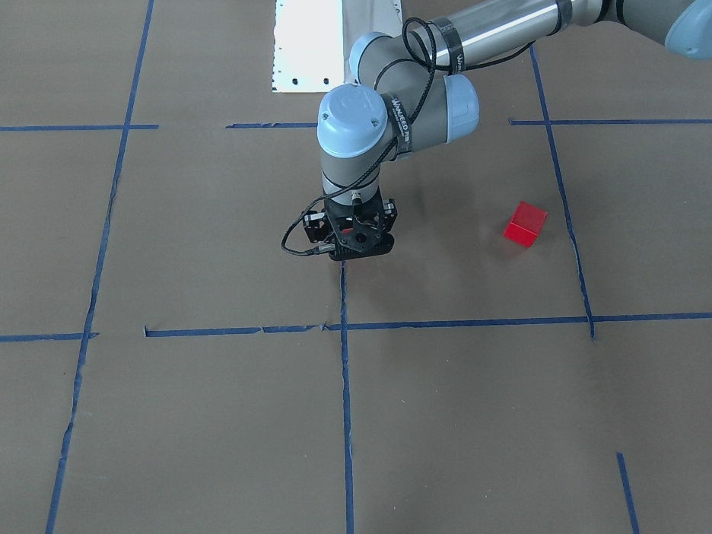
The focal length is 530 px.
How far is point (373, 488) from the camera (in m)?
0.740
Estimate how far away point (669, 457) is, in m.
0.777
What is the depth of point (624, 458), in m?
0.772
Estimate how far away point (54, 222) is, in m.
0.888
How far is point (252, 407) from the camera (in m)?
0.779
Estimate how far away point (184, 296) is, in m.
0.845
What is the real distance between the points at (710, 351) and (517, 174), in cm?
43.2
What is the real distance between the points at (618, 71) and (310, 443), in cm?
93.6
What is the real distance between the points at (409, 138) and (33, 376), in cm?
65.7
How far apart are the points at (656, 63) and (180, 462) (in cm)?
116.4
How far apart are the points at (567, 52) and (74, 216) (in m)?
1.007
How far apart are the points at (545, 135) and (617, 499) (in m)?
0.639
